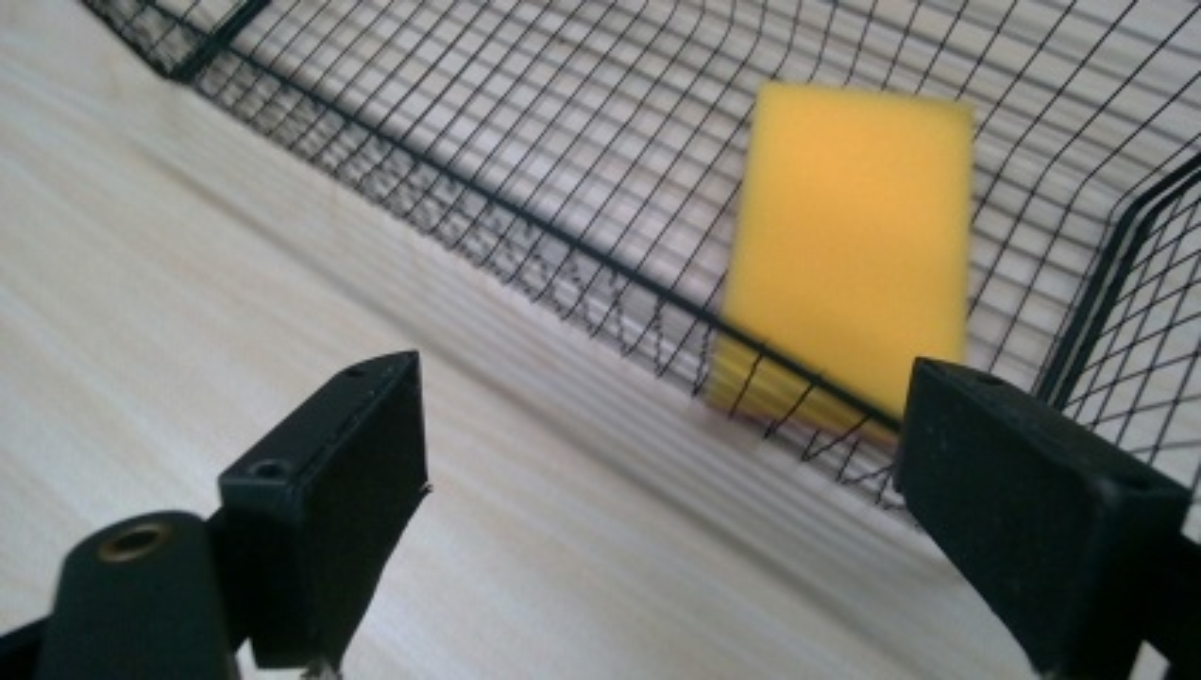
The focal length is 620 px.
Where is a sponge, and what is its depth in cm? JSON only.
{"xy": [854, 242], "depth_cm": 18.8}
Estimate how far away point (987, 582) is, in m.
0.07
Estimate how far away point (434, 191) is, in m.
0.24
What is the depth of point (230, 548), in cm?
6.2
